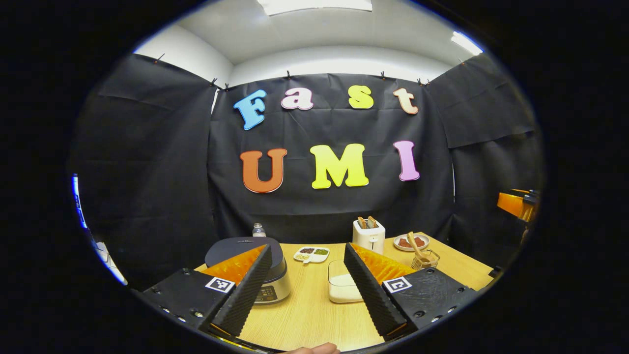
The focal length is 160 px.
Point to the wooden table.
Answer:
(304, 314)

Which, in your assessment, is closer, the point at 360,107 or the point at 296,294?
the point at 296,294

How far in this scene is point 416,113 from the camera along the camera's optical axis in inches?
33.30

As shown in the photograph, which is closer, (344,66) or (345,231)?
(345,231)

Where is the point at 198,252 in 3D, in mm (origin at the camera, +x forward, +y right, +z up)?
(698, -752, -545)

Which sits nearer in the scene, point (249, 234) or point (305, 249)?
point (305, 249)

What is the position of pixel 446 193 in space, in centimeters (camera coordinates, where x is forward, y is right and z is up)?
(73.2, 84.9, -10.4)

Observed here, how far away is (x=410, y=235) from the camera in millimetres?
445

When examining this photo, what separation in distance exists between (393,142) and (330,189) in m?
0.52

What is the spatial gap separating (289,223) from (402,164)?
797mm

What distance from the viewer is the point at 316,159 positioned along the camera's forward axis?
3.036 ft

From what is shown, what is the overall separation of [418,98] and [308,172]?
1071mm

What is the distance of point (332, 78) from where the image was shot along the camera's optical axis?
96.0 cm

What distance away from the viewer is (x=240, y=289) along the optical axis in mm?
62

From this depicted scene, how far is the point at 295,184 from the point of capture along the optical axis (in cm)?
91.4

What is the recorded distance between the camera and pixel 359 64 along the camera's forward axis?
102.8cm

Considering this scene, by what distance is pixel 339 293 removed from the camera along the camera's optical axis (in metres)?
0.31

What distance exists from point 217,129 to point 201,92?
0.38 meters
